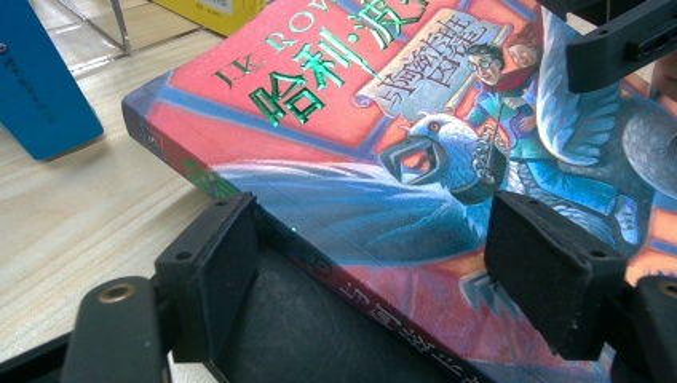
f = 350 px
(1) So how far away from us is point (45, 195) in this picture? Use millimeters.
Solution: The camera is 144 millimeters from point (45, 195).
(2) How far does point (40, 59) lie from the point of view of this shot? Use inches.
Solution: About 4.8 inches from the camera.
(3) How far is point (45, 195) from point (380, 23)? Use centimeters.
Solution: Around 15.9 centimeters, point to point.
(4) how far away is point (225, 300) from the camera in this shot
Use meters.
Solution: Depth: 0.073 meters.
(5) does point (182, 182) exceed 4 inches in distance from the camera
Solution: Yep.
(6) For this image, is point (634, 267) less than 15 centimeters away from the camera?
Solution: Yep.
